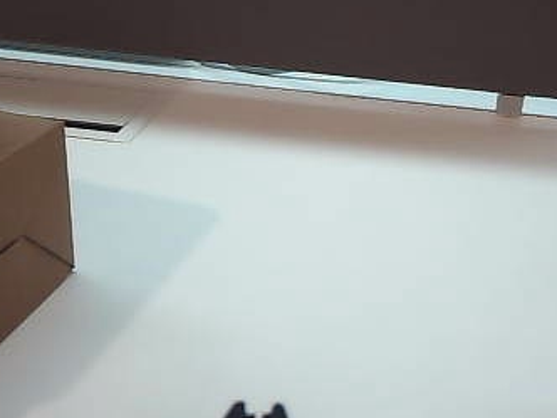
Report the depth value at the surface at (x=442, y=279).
It's 45.0 cm away.
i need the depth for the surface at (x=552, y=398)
Around 36.6 cm.
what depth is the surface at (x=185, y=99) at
Close to 67.9 cm.
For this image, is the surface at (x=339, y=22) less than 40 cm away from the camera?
No.
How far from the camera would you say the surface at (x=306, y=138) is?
Maybe 62.1 cm.
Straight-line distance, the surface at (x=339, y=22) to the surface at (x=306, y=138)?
About 10.9 cm, straight-line.
